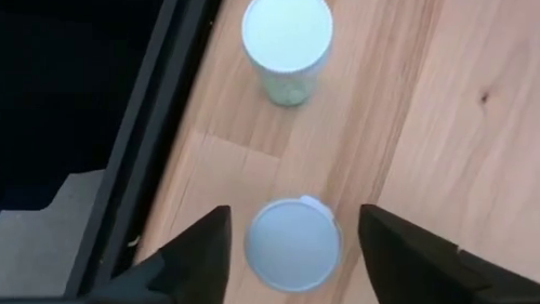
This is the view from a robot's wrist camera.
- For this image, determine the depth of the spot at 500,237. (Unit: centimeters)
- It's 15.0 centimeters away.
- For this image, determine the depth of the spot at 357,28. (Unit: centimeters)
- It's 16.1 centimeters away.
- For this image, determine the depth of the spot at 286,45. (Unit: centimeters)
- It's 9.6 centimeters away.
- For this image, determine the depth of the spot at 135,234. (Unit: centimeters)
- It's 16.1 centimeters away.
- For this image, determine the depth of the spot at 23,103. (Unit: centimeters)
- It's 34.6 centimeters away.
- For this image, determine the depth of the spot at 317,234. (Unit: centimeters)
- It's 9.4 centimeters away.
